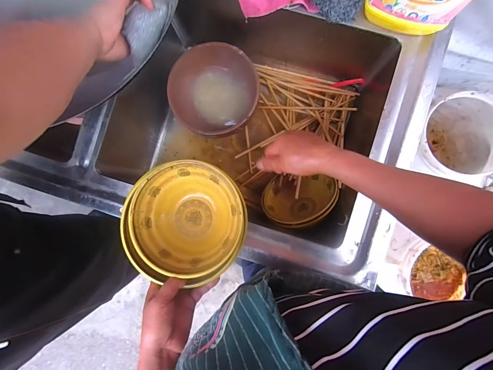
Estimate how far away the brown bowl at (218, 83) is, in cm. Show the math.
Opposite edges: (212, 41), (212, 136)
Actual size ≈ 24.8 cm
Size in the image = 136 - 41 = 95 px
Focal length ≈ 250 px
Depth = focal length * actual size / size in the image = 250 * 24.8 / 95 = 65.3 cm
